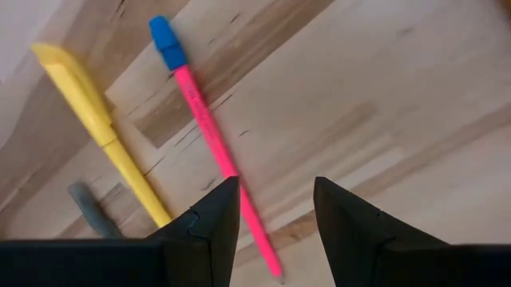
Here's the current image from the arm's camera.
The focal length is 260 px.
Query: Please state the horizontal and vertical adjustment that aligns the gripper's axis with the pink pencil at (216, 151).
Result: left: 33 mm, up: 3 mm
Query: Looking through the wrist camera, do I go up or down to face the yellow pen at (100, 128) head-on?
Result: up
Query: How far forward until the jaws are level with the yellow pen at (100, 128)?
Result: 42 mm
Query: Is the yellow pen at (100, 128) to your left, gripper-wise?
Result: yes
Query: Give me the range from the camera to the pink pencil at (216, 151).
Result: 145 mm
